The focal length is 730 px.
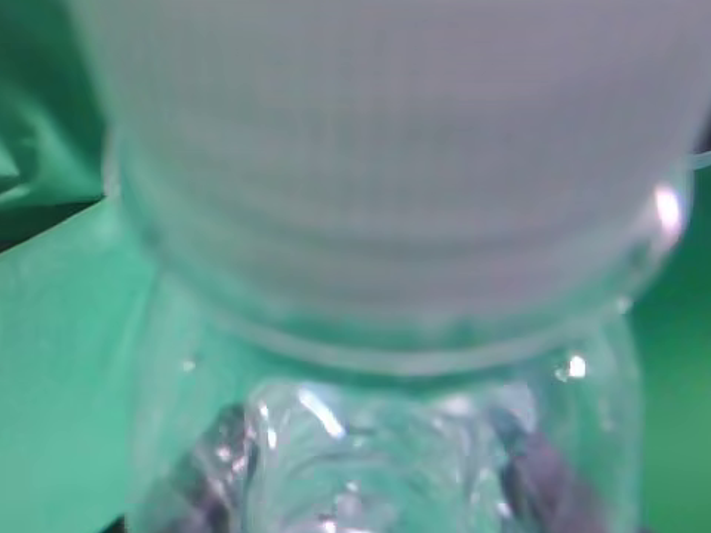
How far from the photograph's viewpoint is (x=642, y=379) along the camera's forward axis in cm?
37.3

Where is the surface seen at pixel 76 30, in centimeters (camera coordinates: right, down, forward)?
(-21.0, -17.8, 55.4)

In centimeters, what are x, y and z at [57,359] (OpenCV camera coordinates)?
(-21.7, 6.7, 53.4)

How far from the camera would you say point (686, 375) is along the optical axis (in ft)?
1.197

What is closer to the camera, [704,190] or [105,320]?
[704,190]

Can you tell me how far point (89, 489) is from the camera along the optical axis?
1.451 ft

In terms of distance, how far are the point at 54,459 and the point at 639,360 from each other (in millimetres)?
358

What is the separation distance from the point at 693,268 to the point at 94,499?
1.215 ft

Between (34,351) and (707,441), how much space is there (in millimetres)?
453

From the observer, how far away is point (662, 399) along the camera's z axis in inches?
14.20

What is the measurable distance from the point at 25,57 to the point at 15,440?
11.23 inches

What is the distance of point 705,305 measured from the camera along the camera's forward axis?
1.273 feet

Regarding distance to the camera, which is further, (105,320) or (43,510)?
(105,320)

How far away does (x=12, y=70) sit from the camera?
22.27 inches

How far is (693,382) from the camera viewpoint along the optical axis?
0.361 meters

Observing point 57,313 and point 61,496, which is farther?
point 57,313

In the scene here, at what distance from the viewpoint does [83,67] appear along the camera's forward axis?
575 mm
